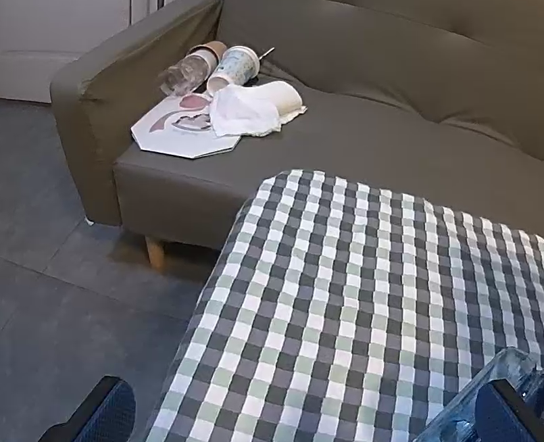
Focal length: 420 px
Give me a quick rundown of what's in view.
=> A checkered cloth in dark grey, white and pale green covers a surface in the foreground, with a dark sofa behind it on a grey floor. A flat box, cups and a white roll of paper sit at the left end of the sofa. Dark gripper fingers show at the bottom corners, with a clear plastic item near the right one.
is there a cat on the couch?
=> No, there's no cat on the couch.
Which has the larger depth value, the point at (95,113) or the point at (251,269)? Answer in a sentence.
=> The farther one is the point at (95,113).
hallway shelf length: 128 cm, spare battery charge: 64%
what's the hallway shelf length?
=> 128 cm
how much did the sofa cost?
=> Can't tell the sofa's price from a photo.
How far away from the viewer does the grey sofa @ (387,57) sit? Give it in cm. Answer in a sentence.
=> The grey sofa @ (387,57) sits about 93.5 centimeters away.
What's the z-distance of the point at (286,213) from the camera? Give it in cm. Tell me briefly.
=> About 30.2 centimeters from the camera.
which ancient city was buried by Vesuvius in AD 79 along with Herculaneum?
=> Pompeii was buried in that eruption.
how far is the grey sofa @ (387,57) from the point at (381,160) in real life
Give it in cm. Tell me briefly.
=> Around 33.3 centimeters, point to point.
